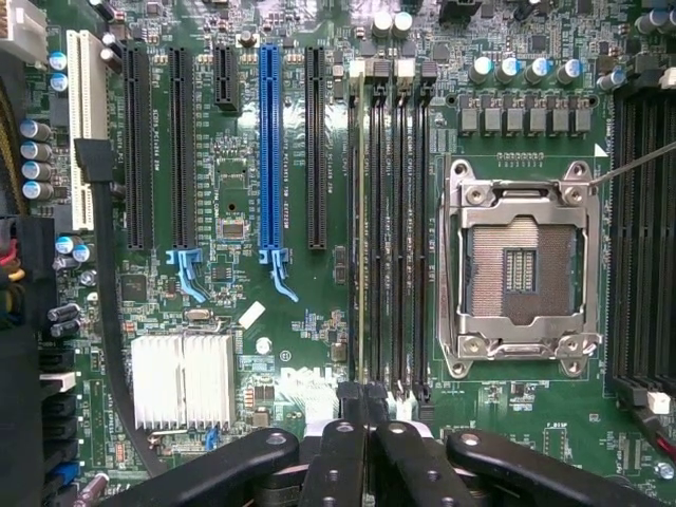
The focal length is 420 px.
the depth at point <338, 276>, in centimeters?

Depth: 20 cm.

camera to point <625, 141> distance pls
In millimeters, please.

Close to 193 mm.

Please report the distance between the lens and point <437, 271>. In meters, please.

The camera is 0.20 m from point <437, 271>.

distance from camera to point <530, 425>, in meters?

0.20 m or so.

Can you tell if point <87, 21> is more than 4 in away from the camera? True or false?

True.

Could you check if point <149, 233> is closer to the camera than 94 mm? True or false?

False.

